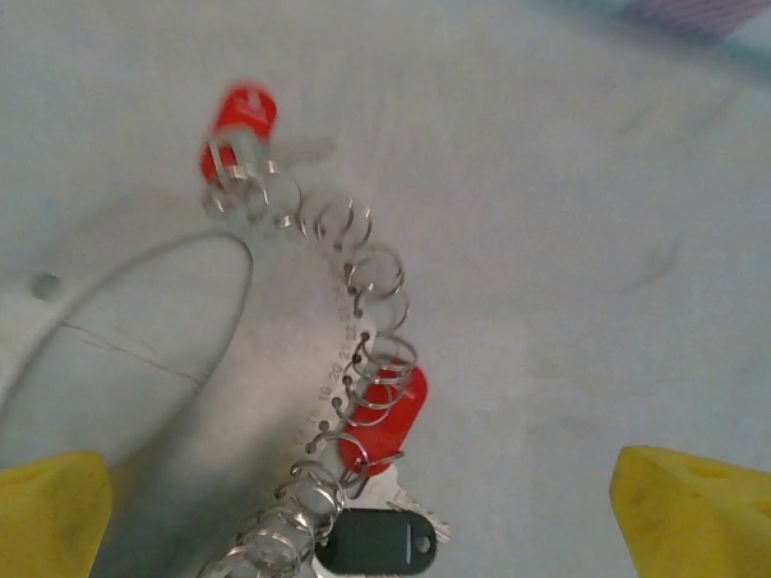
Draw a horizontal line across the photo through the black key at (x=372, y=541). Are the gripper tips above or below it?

The gripper tips appear above the black key at (x=372, y=541) in the photo.

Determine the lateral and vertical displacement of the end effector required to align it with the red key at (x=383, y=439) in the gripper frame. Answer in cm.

The in-plane displacement from the gripper axis to the red key at (x=383, y=439) amounts to 1.1 centimeters to the right and 7.0 centimeters down.

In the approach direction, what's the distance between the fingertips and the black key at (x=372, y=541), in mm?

That'd be 60 millimeters.

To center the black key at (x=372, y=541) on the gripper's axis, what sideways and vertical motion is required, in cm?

It's 0.6 centimeters to the right and 9.9 centimeters down.

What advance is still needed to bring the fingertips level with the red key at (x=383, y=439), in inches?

I'd say 3.3 inches.

